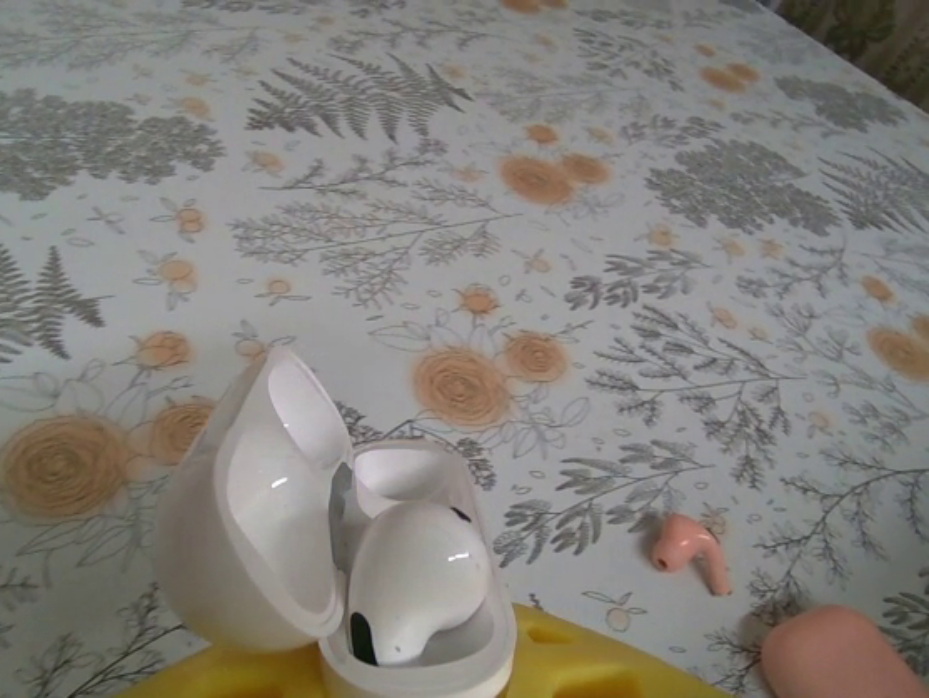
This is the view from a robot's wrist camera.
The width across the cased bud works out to 1.6 centimetres.
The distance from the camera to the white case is 6.3 centimetres.
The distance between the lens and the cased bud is 6.5 centimetres.
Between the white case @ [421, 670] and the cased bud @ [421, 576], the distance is 0.9 centimetres.
